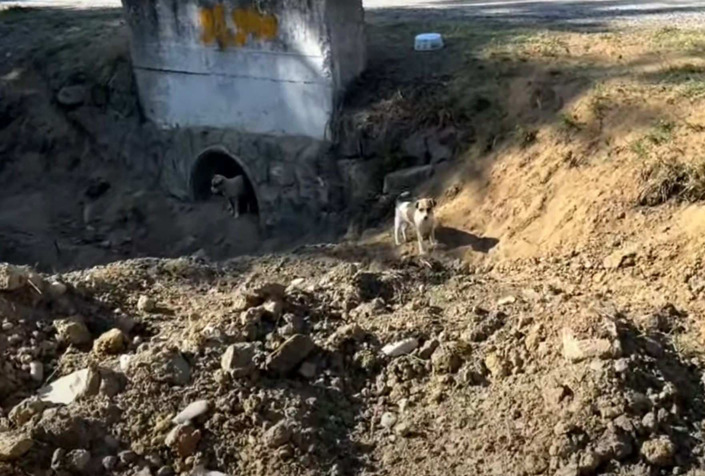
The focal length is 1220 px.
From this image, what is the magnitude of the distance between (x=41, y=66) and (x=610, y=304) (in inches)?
307

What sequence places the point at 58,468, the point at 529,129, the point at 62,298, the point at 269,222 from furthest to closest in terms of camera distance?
the point at 269,222
the point at 529,129
the point at 62,298
the point at 58,468

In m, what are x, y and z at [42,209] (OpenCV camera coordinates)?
(-3.07, -0.28, 12.04)

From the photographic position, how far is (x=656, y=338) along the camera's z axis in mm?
6723

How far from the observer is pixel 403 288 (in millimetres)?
7555

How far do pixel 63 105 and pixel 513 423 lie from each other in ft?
25.5

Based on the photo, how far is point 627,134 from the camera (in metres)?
8.37

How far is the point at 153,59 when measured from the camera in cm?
1167

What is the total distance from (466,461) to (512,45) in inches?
206

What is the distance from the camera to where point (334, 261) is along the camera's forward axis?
8.55m

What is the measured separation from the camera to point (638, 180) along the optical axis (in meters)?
7.94

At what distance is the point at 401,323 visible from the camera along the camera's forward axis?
691 cm

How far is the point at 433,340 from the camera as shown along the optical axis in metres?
6.73

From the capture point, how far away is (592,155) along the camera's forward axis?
841cm

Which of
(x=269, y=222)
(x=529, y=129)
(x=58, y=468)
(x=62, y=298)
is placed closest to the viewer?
(x=58, y=468)

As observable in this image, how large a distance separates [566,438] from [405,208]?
2902 mm

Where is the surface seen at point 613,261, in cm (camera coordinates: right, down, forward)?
(162, 14, 758)

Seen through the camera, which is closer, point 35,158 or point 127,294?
point 127,294

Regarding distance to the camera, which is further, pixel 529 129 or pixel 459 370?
pixel 529 129

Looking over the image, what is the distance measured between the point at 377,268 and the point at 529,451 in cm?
261

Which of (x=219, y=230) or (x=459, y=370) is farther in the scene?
(x=219, y=230)

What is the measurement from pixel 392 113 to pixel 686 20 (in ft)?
9.69

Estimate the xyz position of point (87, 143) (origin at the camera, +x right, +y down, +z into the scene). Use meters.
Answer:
(-2.73, -0.97, 12.55)
